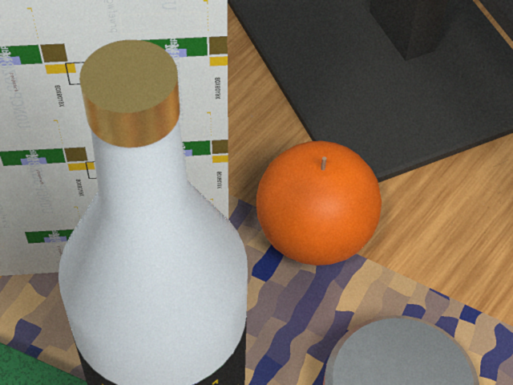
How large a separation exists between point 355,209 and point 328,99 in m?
0.137

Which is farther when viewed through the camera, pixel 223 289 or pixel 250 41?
pixel 250 41

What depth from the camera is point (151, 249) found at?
346 millimetres

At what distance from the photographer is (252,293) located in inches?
23.54

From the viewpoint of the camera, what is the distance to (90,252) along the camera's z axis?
35.8 cm

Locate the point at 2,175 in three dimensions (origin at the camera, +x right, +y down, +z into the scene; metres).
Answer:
(-0.135, -0.009, 0.518)

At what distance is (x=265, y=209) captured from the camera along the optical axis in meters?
0.576

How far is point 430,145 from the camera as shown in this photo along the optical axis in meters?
0.655

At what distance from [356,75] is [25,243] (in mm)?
263

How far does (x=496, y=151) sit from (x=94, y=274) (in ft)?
1.260

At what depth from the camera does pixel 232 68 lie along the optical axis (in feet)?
2.313

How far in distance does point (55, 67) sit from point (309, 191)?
0.173m

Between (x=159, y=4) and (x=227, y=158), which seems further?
(x=227, y=158)

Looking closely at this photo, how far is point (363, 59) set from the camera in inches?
27.53

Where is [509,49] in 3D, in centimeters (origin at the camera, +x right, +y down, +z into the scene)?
(18.4, -10.4, 70.8)

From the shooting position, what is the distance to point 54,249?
58.1 cm
